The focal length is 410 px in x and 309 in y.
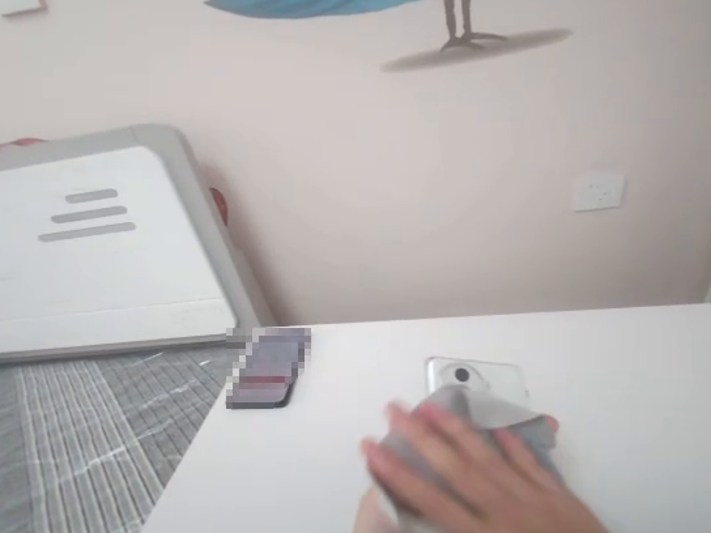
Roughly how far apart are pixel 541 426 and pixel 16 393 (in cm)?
105.3

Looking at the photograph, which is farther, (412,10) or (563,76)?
(563,76)

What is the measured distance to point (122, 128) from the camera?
0.679 m

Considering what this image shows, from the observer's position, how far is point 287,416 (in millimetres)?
461

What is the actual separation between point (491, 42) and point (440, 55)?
0.089 metres

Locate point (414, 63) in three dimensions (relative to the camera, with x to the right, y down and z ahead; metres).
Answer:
(0.095, -0.449, 0.692)

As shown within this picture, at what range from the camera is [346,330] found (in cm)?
57.1

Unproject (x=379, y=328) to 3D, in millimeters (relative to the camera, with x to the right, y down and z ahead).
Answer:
(30, 112, 566)

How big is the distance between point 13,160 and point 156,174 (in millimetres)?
284

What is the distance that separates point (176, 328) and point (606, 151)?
96.5 cm

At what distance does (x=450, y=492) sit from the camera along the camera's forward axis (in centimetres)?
21.7

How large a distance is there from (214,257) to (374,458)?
2.074 feet

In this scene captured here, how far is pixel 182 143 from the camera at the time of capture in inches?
26.70

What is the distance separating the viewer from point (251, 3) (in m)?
0.639

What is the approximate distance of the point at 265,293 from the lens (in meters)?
0.904

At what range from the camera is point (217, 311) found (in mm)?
828

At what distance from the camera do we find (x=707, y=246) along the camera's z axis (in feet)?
2.990

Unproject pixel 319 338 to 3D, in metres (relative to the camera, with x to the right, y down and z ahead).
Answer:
(-0.051, 0.130, 0.563)

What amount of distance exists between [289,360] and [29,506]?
19.17 inches
